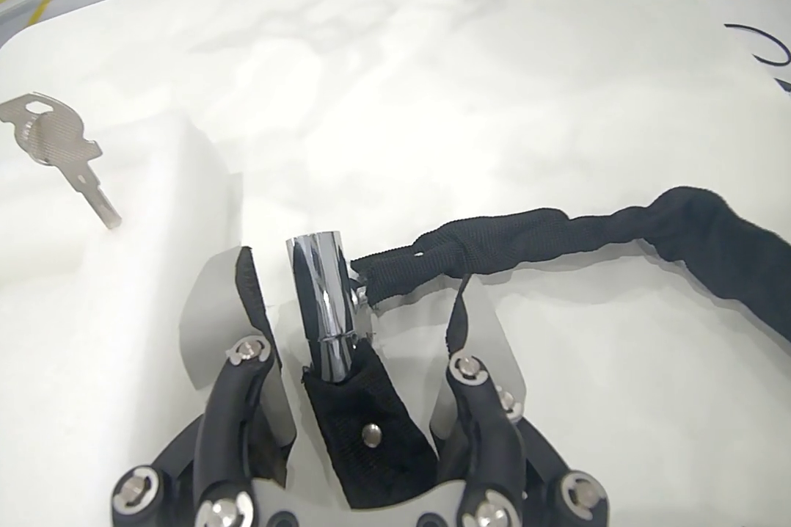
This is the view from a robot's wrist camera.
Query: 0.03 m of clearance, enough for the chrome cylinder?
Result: yes
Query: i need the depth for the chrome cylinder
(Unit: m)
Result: Somewhere near 0.110 m.
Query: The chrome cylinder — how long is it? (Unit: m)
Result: I'd say 0.047 m.
